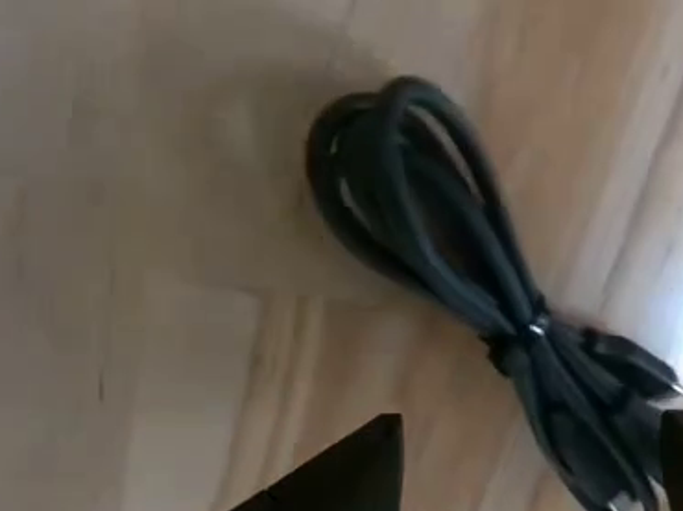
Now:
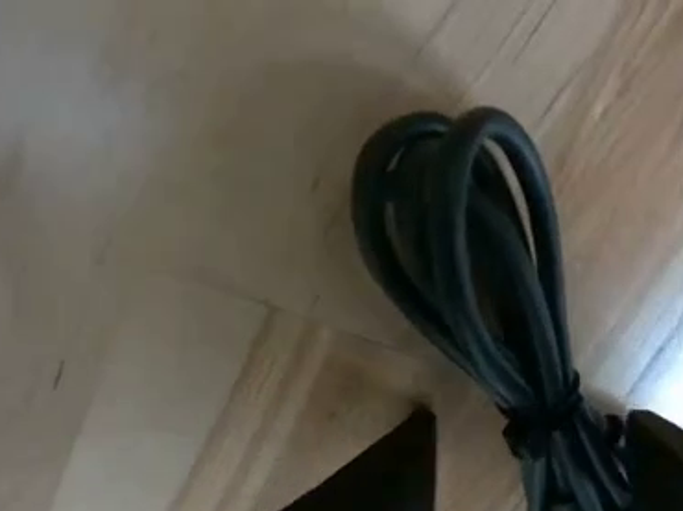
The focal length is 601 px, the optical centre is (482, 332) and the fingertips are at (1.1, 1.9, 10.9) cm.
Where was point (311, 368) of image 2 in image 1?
[313, 336]
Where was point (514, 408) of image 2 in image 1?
[492, 336]
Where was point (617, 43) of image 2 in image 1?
[502, 8]
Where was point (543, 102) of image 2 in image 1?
[455, 67]
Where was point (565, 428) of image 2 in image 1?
[543, 344]
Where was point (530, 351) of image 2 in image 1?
[495, 282]
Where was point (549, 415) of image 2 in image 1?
[524, 336]
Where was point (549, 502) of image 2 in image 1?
[545, 413]
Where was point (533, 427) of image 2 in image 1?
[513, 348]
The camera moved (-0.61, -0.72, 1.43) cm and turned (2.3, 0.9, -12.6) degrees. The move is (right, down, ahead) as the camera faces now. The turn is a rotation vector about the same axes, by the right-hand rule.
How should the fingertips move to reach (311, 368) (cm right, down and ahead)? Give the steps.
In image 1: (313, 336)
Lens distortion: small
With the camera's turn undone = (313, 336) rotated by (-2.3, -0.9, 12.6) degrees = (303, 322)
Disparity in y = 322 - 368 = -46 px
Pixels from centre = 322 - 332 = -10 px
Depth = (focal length * move down - pixels from centre * move ahead) / disparity = (601 * (-0.72) - (-10) * 1.43) / (-46) = (-432.72 - (-14.3)) / (-46) = -418.42 / (-46) = 9.1 cm
Right of the camera = (x - centre x) * depth / focal length = (311 - 482) * 9.1 / 601 = -2.6 cm
Down from the camera = (y - centre y) * depth / focal length = (368 - 332) * 9.1 / 601 = 0.5 cm
From the fingertips = (right, down, depth) - fingertips = (-2.6, 0.5, 9.1) - (1.1, 1.9, 10.9) = (-3.7, -1.4, -1.8) cm
Between the fingers? no
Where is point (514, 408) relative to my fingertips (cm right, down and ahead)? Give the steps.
In image 1: (492, 336)
Lens distortion: small
With the camera's turn undone = (492, 336) rotated by (-2.3, -0.9, 12.6) degrees = (479, 361)
Disparity in y = 361 - 408 = -47 px
Pixels from centre = 361 - 332 = 29 px
Depth = (focal length * move down - pixels from centre * move ahead) / disparity = (601 * (-0.72) - 29 * 1.43) / (-47) = (-432.72 - 41.47) / (-47) = -474.19 / (-47) = 10.1 cm
Right of the camera = (x - centre x) * depth / focal length = (514 - 482) * 10.1 / 601 = 0.5 cm
Down from the camera = (y - centre y) * depth / focal length = (408 - 332) * 10.1 / 601 = 1.3 cm
From the fingertips = (right, down, depth) - fingertips = (0.5, 1.3, 10.1) - (1.1, 1.9, 10.9) = (-0.6, -0.6, -0.8) cm
Between the fingers? yes
